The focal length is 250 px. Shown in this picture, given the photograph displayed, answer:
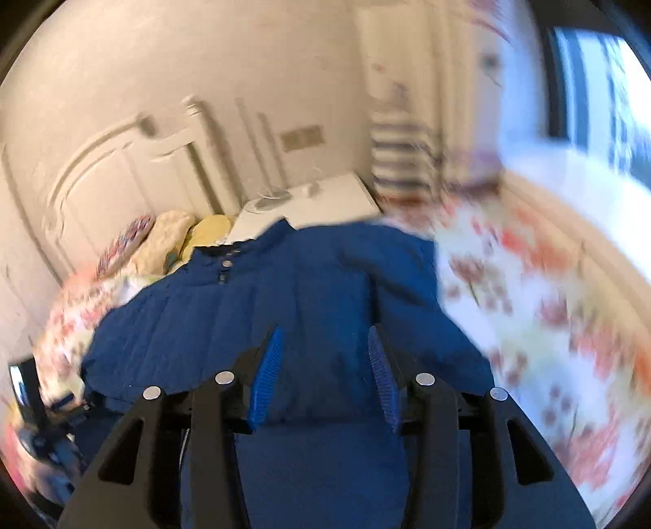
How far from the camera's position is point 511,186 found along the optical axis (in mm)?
333

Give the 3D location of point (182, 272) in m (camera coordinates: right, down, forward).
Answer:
(-0.252, 0.005, 0.384)

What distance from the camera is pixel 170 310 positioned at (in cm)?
31.0

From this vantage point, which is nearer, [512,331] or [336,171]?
[512,331]

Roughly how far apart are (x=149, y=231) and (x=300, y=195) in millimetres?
682

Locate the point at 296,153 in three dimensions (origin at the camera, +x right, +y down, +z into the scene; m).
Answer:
(-0.133, -0.491, 0.979)

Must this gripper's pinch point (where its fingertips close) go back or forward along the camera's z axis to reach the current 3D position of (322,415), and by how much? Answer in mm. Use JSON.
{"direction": "forward", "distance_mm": 32}

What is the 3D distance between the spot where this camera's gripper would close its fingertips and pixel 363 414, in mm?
74

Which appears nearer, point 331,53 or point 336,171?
point 331,53

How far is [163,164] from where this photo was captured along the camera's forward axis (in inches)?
34.70

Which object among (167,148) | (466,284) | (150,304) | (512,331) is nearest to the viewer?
(512,331)

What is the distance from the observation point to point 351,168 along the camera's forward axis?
40.64 inches

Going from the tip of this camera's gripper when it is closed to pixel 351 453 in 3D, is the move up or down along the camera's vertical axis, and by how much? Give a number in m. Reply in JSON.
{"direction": "down", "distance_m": 0.086}

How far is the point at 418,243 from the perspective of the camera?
11.16 inches

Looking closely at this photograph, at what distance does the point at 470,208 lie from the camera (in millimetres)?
357

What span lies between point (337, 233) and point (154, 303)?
0.312m

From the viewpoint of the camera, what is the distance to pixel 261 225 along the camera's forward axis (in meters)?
0.845

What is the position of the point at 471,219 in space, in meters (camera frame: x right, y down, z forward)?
(0.223, -0.078, 0.338)

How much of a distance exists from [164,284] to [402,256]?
379mm

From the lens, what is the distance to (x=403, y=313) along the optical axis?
7.99 inches

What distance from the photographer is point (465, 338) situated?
0.176 m

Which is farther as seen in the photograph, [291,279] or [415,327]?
[291,279]

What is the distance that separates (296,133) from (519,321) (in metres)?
1.009

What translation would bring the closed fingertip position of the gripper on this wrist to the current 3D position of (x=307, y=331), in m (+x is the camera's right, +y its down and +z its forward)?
(-0.020, 0.020, 0.097)

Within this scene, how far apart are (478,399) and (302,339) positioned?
173 millimetres

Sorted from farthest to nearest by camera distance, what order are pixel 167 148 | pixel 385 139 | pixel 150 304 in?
1. pixel 167 148
2. pixel 385 139
3. pixel 150 304
